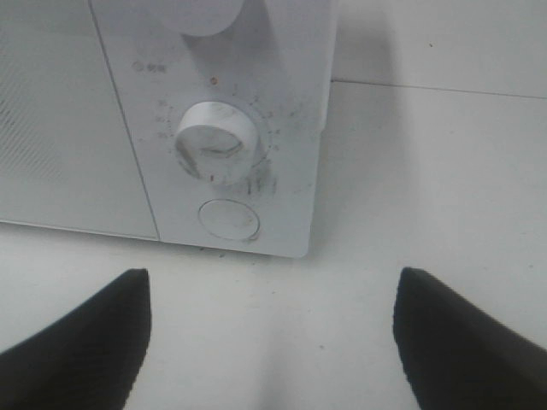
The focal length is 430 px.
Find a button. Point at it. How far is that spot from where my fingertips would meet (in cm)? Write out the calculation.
Where the fingertips would meet: at (274, 299), depth ≈ 12.0 cm
Button: at (229, 218), depth ≈ 24.4 cm
Ahead = object depth − fingertip depth = 24.4 − 12.0 = 12.4 cm
Right of the fingertips ≈ -2.5 cm
Down from the fingertips ≈ -1.4 cm
Total distance = √(ahead² + right² + down²) = √(12.4² + (-2.5)² + (-1.4)²) = 12.7 cm
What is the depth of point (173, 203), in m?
0.242
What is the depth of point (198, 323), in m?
0.249
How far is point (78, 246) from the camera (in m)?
0.288
